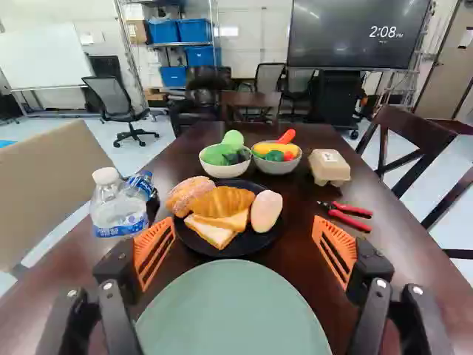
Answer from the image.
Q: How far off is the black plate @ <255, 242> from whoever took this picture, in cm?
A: 35.5 cm or so.
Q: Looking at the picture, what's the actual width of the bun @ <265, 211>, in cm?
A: Maybe 6.2 cm.
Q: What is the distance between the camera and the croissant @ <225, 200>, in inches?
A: Approximately 13.9 in.
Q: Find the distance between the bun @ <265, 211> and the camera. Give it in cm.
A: The depth is 36.8 cm.
